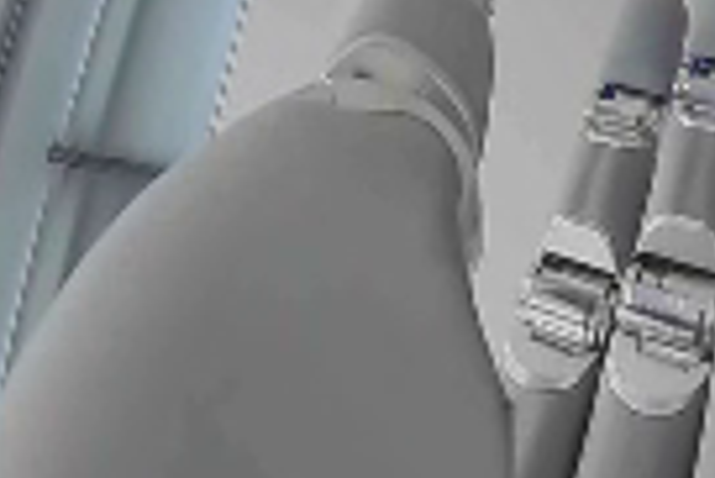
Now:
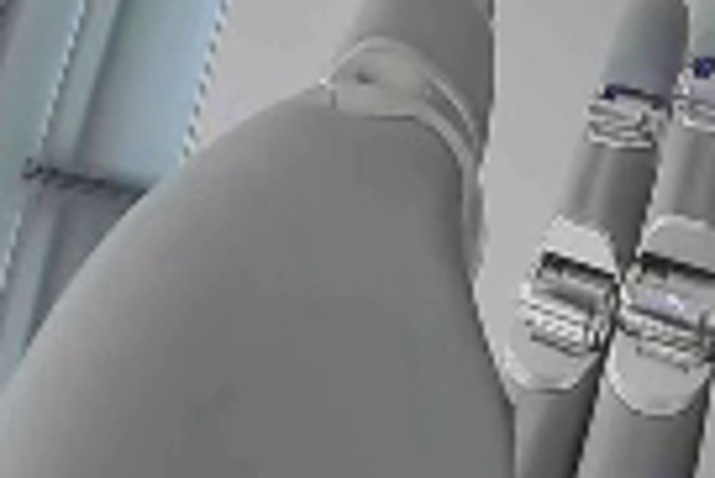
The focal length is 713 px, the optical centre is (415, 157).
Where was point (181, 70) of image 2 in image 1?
[205, 52]
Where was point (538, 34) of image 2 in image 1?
[564, 14]
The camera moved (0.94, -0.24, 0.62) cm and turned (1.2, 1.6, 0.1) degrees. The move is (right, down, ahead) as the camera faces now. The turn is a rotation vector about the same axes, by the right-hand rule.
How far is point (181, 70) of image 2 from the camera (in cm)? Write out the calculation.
In image 1: (205, 52)
Lens distortion: too large to triangulate
Depth ≈ 182.5 cm
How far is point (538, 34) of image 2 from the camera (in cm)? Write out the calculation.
In image 1: (564, 14)
Lens distortion: too large to triangulate
Depth ≈ 104.2 cm
